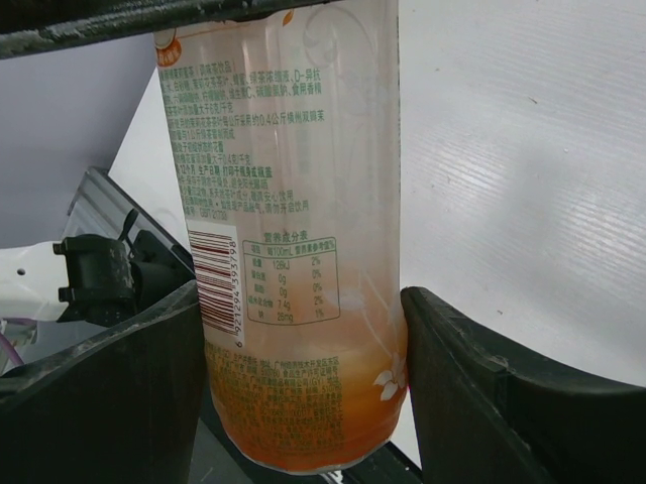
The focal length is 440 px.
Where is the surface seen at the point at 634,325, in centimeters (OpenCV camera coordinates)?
(21.0, 5.6, 29.5)

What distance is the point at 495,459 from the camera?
0.246ft

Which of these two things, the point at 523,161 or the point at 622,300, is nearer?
the point at 622,300

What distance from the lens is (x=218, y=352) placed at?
0.115 metres

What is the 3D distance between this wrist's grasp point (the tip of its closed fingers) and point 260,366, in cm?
4.3

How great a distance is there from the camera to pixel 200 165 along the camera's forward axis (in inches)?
3.98

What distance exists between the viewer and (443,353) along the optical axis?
0.333ft

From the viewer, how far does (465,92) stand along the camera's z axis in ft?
1.239

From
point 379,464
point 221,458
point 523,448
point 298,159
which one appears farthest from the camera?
point 221,458

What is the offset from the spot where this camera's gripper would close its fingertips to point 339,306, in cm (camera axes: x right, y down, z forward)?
(0.9, -0.2, -4.3)

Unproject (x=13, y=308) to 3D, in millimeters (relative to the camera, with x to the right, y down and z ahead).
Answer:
(-273, 58, 376)

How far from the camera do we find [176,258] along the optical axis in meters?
0.545

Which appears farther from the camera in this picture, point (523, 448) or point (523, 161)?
point (523, 161)

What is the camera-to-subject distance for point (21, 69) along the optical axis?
55.9 cm

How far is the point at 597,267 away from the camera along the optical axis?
1.019ft

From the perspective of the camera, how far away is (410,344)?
0.416ft

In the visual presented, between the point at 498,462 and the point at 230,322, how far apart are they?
0.066 meters

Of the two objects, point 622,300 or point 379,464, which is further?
point 379,464

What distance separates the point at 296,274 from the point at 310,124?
0.034 meters

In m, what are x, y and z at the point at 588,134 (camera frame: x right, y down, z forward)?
(0.197, -0.080, 0.324)

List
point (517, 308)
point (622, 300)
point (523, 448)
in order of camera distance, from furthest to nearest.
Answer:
point (517, 308) → point (622, 300) → point (523, 448)

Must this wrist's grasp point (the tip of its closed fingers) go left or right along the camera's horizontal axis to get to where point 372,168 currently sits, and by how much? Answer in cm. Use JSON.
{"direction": "right", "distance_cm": 1.7}

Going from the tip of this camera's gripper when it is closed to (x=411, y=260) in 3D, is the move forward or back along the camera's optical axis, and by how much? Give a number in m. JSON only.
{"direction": "forward", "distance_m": 0.235}

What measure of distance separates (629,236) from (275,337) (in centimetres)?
29.9

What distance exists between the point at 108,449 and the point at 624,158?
35.8 centimetres

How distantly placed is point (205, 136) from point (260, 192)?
1.8 centimetres

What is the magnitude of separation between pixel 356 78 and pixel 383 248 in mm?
41
